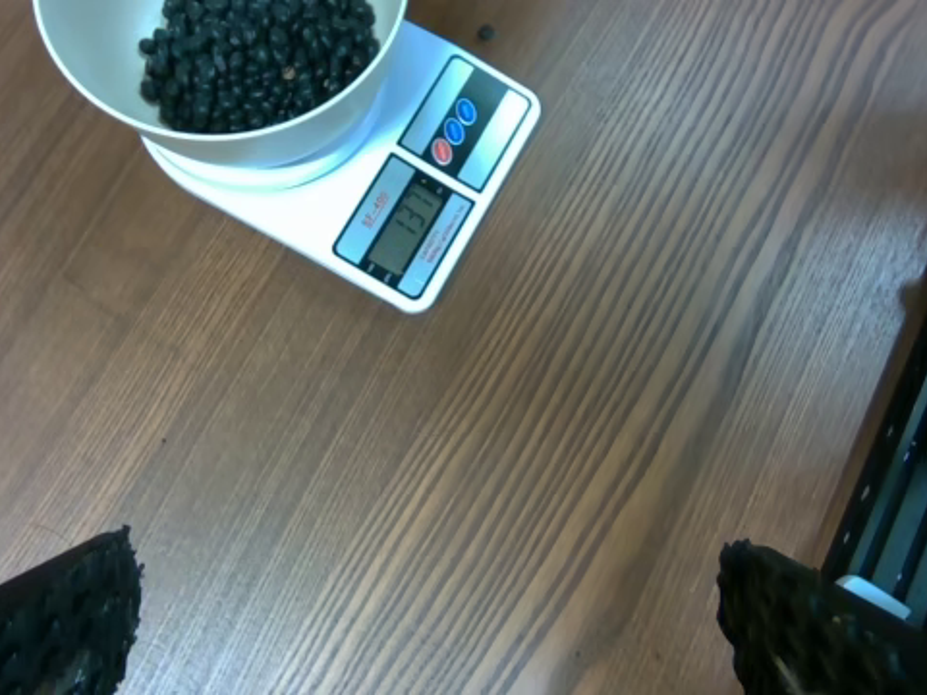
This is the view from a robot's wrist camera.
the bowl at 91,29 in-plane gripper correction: Left 16.9 centimeters and up 7.9 centimeters.
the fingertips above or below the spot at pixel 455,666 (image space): Above.
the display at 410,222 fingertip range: 27.1 centimeters.
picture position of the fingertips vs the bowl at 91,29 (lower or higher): Lower.
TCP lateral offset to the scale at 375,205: Left 3.8 centimeters.
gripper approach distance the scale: 27.2 centimeters.
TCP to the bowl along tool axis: 26.3 centimeters.
